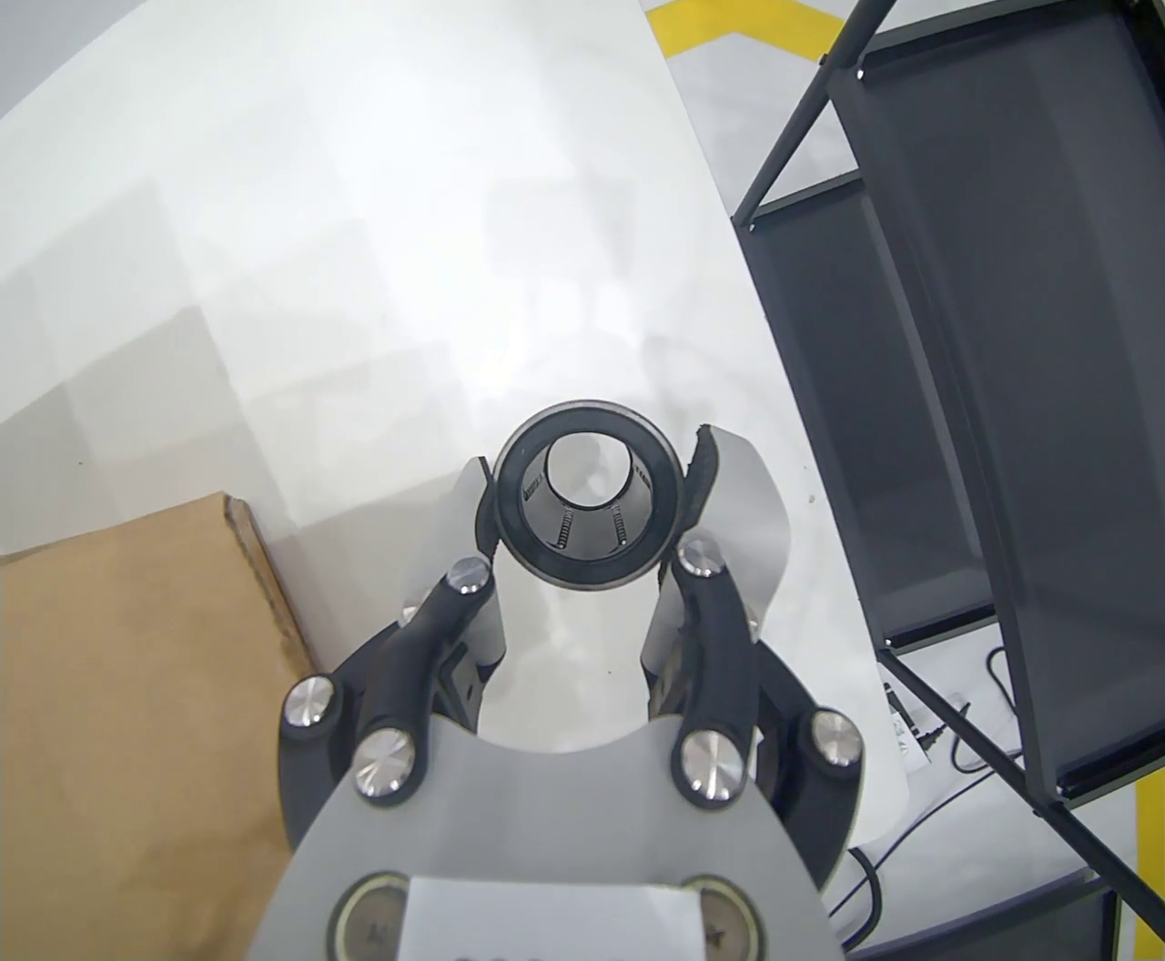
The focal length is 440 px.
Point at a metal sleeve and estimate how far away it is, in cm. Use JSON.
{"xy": [591, 571], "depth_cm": 12.1}
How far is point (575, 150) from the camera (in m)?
0.197
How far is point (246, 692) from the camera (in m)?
0.184
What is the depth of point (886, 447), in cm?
74.0
